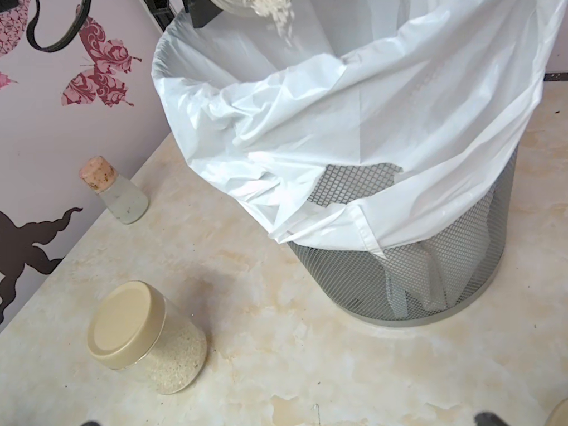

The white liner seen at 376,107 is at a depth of 0.175 metres.
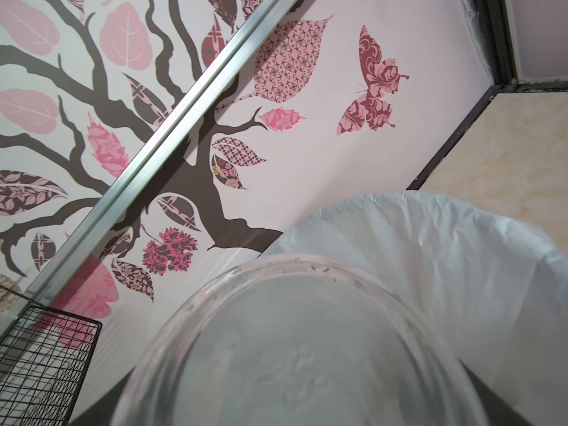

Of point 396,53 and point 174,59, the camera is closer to point 174,59.
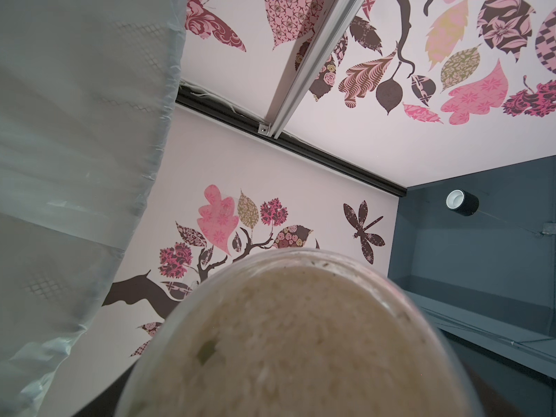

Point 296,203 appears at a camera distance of 0.749 metres.
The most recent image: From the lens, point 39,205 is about 0.154 metres away.
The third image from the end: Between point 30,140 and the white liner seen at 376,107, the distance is 0.732 metres.
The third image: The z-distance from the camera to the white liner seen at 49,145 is 0.153 metres.
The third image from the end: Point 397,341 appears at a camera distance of 0.371 metres.
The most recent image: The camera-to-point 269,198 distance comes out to 0.728 metres.
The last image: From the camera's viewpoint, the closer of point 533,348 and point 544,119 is point 544,119.
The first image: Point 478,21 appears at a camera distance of 0.162 metres.
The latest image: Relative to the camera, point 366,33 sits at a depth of 0.346 metres.
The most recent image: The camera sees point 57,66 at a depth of 0.148 metres.
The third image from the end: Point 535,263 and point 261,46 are 0.330 metres apart.
